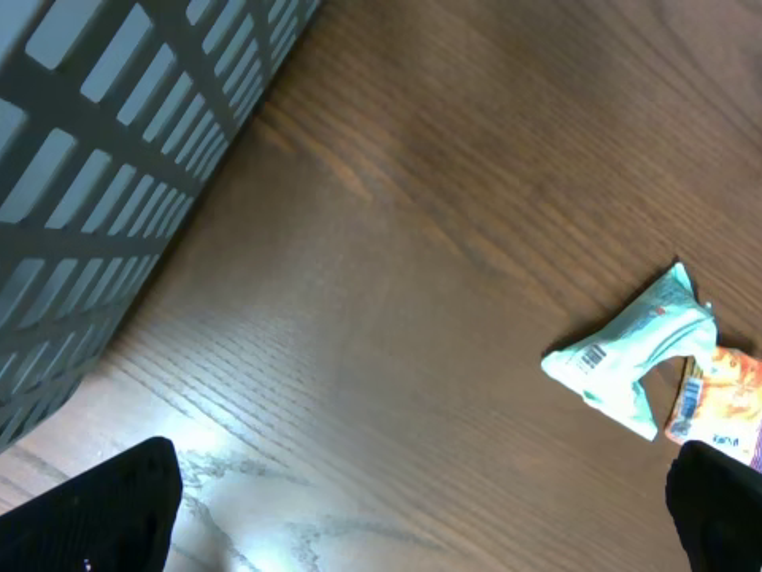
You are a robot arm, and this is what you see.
Lining the jaws up with the grey slatted basket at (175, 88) requires a translation of 86 millimetres to the left and 56 millimetres up.
Along the gripper's pointing direction, the grey slatted basket lies ahead of the fingertips by 121 millimetres.
